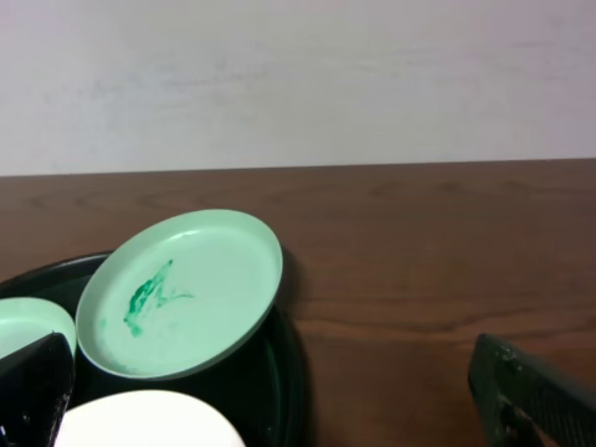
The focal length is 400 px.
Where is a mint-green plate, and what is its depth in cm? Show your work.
Pixel: (175, 303)
Edges: (80, 345), (279, 246)
Size in pixels = √((279 - 80)² + (345 - 246)²) = 222 px
Actual size ≈ 17.9 cm
Distance from the camera = focal length · actual size / size in pixels = 400 · 17.9 / 222 = 32.3 cm
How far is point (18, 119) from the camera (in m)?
0.68
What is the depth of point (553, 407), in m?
0.07
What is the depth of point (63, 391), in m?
0.09
